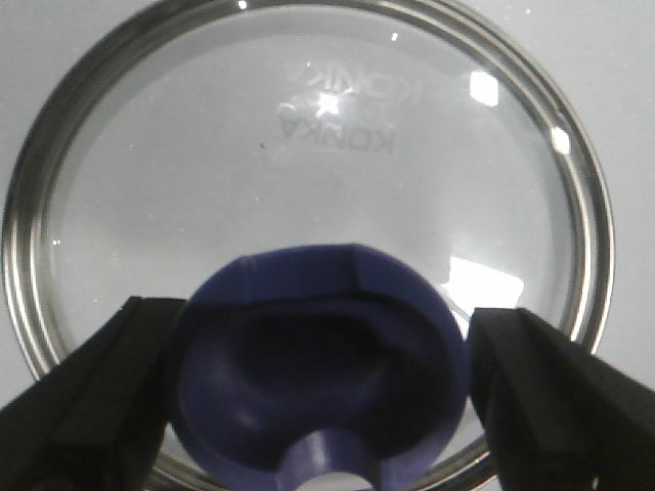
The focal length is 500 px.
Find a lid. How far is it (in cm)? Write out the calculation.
Location: (221, 132)
Endpoints: (10, 192), (596, 163)
Size in the image = sqrt((596 - 10)^2 + (192 - 163)^2) = 587 px
Physical size: about 16.5 cm
Depth = focal length * physical size / size in the image = 500 * 16.5 / 587 = 14.1 cm
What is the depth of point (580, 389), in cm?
7.8
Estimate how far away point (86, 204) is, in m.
0.148
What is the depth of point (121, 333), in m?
0.091
